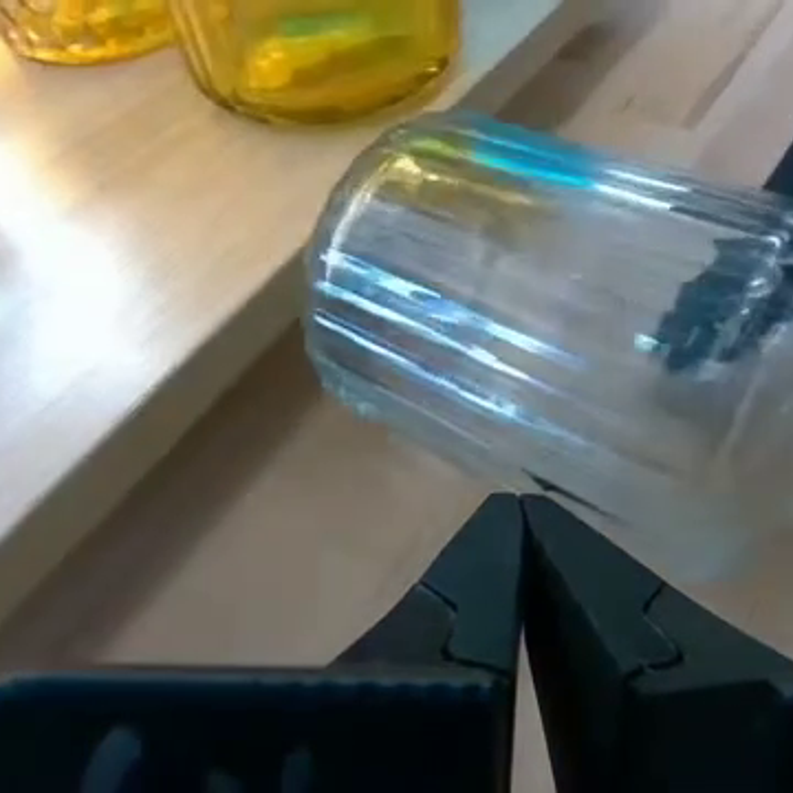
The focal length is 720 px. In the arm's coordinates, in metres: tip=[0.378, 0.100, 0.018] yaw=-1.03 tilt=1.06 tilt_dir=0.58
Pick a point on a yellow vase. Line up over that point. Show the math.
Yellow vase: pixel (309, 62)
Going straight down, the gripper lands at: (528, 528)
Gap right in the picture ≈ -0.039 m
Gap up in the picture ≈ 0.087 m
Picture right, in the arm's axes = (cos(yaw), sin(yaw)) = (cos(-1.03), sin(-1.03)) = (0.515, -0.857)
Picture up, in the arm's axes = (-sin(yaw), cos(yaw)) = (0.857, 0.515)
Move = gap right · picture right + gap up · picture up = -0.039 · (0.515, -0.857) + 0.087 · (0.857, 0.515) = (0.054, 0.078) m
Target = tip + move = (0.378, 0.100) + (0.054, 0.078) = (0.432, 0.178) m
Distance to move = √(0.054² + 0.078²) = 0.095 m
Already lined up (within 0.02 m)? 0.095 ≥ 0.02, so no
